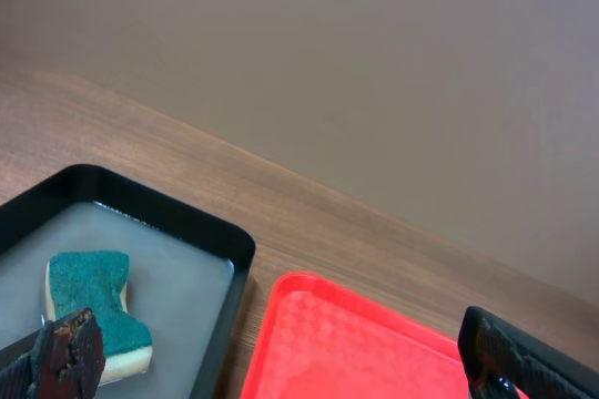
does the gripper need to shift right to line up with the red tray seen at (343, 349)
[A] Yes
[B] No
A
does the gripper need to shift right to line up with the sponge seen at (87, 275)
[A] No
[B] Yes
A
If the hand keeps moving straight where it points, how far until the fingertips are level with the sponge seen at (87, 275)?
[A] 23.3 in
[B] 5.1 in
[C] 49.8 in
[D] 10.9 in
B
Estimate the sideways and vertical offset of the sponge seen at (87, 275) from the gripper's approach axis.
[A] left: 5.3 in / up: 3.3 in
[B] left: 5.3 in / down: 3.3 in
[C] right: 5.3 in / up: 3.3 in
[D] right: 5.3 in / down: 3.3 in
B
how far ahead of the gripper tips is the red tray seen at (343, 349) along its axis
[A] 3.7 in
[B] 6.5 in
B
